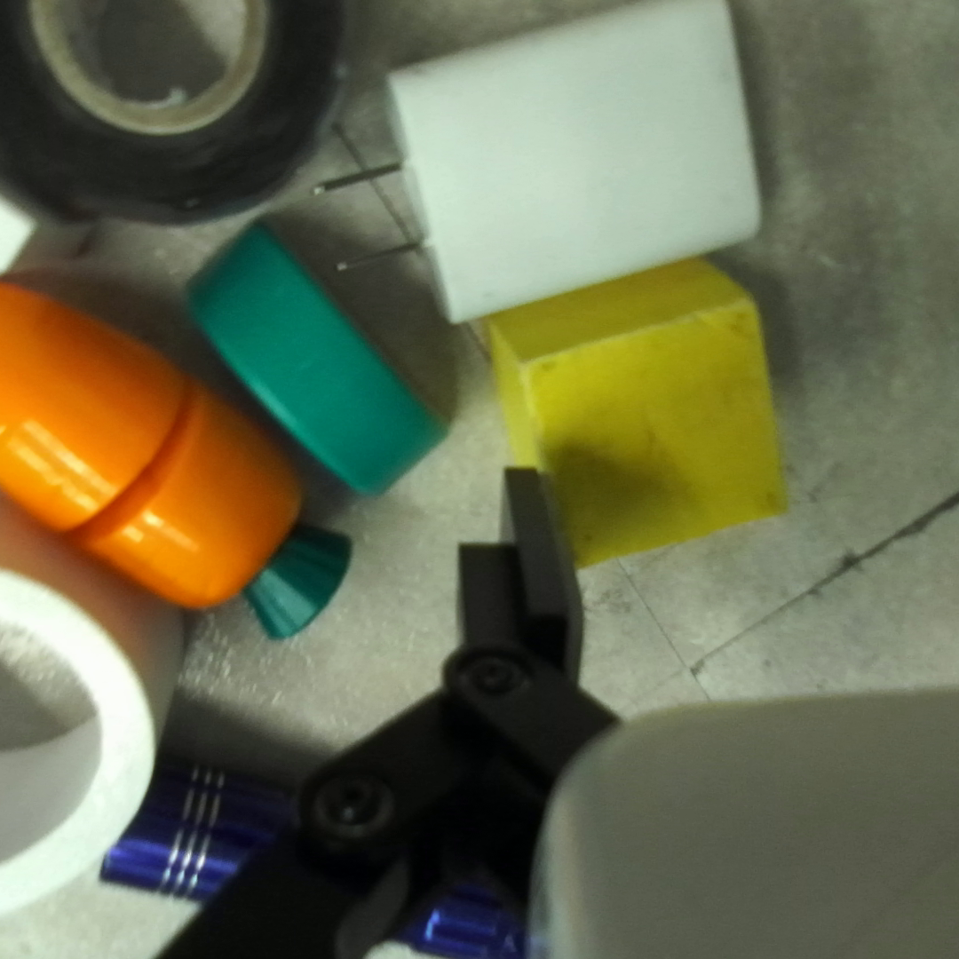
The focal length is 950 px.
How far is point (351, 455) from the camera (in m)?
0.16
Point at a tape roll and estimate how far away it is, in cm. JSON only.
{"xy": [171, 161], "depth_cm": 13.6}
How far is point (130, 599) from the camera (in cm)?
15.5
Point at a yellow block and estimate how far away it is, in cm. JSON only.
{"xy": [627, 358], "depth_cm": 15.3}
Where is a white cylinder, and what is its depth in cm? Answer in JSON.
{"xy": [574, 124], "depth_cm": 14.6}
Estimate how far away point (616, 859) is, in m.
0.07
